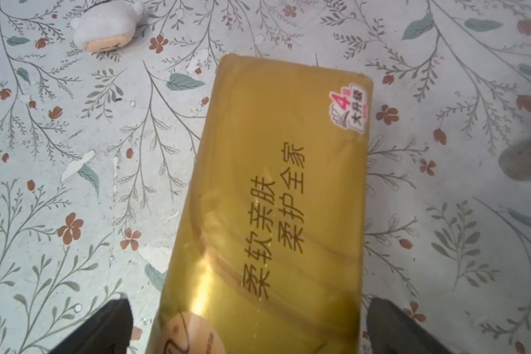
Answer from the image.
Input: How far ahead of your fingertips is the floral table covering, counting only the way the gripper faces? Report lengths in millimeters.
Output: approx. 137 mm
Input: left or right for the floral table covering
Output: left
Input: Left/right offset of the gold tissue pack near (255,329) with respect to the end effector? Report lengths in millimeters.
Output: right 2 mm
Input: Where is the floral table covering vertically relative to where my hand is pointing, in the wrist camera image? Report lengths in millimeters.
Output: up 15 mm
